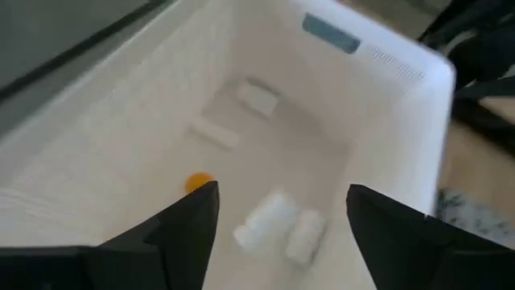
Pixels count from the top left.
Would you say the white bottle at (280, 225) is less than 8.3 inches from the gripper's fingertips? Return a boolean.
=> False
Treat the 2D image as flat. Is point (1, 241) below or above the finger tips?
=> Below
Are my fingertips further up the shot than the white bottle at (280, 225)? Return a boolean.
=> True
